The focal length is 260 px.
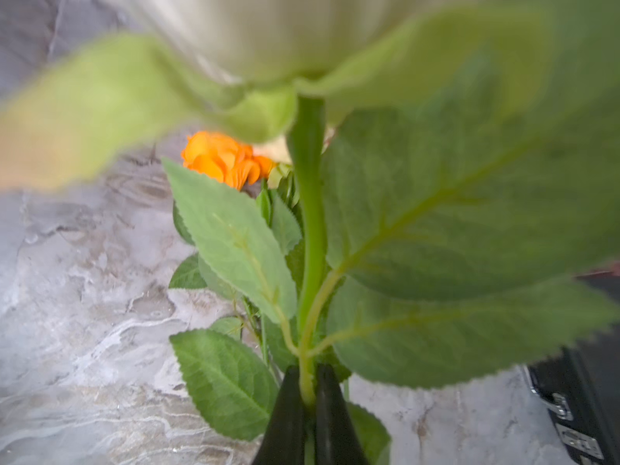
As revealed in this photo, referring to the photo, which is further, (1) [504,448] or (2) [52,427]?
(1) [504,448]

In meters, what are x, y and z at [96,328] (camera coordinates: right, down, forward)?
(-0.186, 0.078, 0.228)

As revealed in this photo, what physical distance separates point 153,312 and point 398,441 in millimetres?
303

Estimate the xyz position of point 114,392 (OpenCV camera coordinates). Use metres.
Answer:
(-0.170, 0.129, 0.227)

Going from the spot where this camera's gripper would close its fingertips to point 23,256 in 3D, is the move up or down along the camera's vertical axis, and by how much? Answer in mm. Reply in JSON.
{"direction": "up", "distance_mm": 31}

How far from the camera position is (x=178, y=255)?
256 millimetres

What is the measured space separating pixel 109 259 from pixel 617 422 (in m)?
0.620

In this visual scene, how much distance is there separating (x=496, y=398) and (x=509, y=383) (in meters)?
0.033

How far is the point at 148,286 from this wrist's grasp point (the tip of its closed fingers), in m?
0.213

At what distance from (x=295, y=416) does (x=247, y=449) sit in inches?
9.65

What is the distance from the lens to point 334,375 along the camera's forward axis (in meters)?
0.084

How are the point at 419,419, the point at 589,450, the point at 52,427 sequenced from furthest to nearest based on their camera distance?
the point at 589,450 > the point at 419,419 > the point at 52,427

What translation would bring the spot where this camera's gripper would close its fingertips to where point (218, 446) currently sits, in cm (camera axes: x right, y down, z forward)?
(-8.7, 13.8, 15.1)

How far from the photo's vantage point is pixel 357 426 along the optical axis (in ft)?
0.246

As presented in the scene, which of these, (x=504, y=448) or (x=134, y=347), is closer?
(x=134, y=347)

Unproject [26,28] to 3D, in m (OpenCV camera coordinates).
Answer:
(-0.260, -0.175, 0.238)

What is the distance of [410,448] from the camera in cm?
31.1

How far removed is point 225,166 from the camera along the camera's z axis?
22.6cm

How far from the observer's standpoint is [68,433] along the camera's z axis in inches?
8.43

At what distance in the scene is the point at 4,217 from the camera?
21.7 cm

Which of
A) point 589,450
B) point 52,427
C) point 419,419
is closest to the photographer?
point 52,427

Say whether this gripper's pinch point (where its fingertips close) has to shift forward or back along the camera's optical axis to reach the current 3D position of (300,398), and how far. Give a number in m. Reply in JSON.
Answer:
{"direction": "back", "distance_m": 0.019}

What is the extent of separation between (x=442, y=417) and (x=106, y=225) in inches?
16.90

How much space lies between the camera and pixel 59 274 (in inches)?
8.85

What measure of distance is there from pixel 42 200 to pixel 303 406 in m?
0.286

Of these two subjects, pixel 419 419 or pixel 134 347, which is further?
pixel 419 419

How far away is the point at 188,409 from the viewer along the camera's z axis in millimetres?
243
